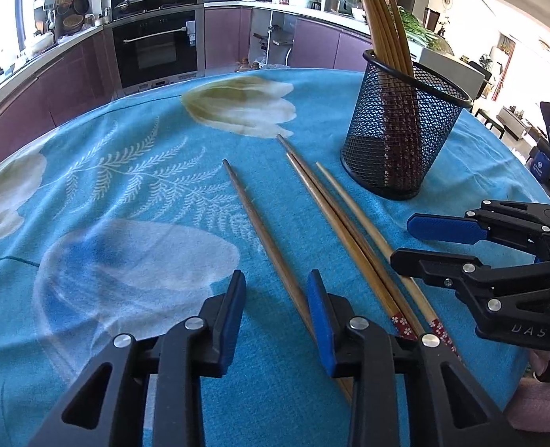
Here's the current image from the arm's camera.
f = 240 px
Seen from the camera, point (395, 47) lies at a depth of 13.9 cm.
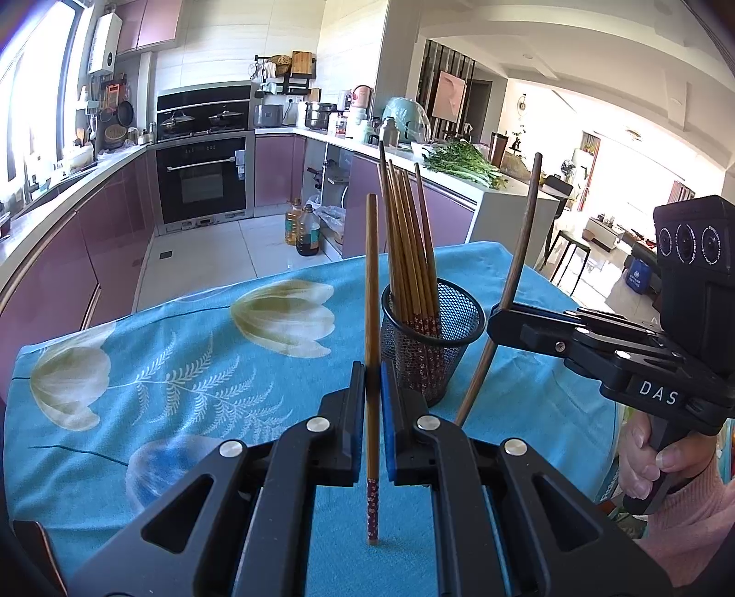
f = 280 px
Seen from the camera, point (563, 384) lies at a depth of 28.9 cm.
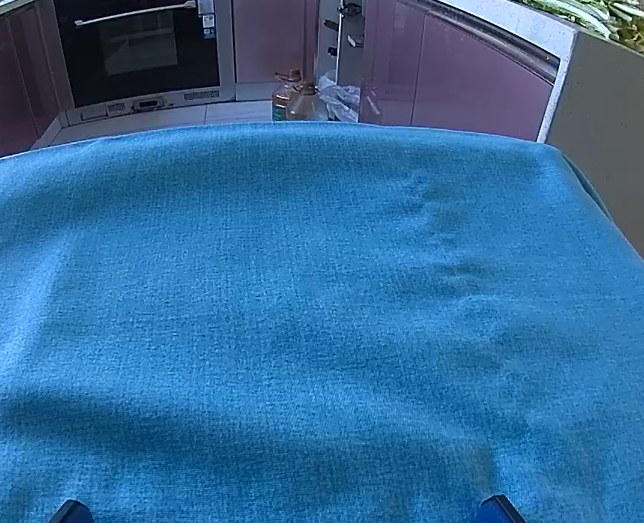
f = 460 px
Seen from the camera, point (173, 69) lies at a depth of 210.9 cm.
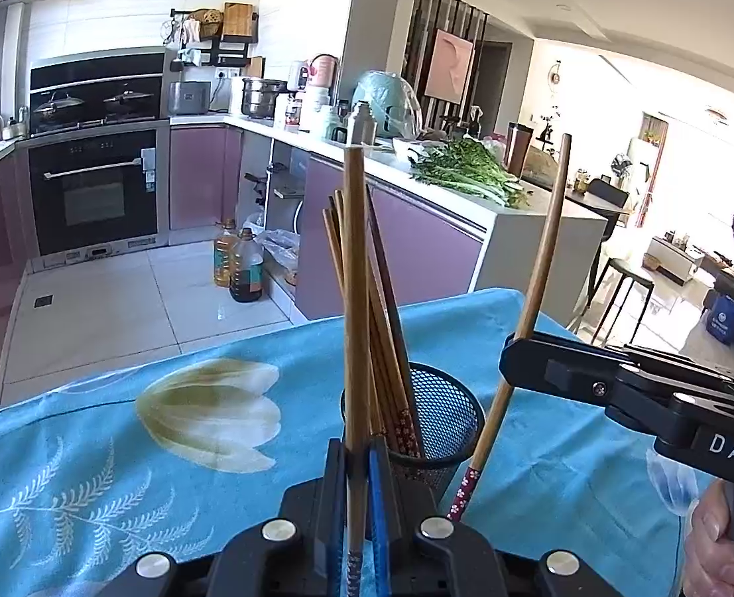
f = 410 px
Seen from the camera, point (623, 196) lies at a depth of 232.7 cm.
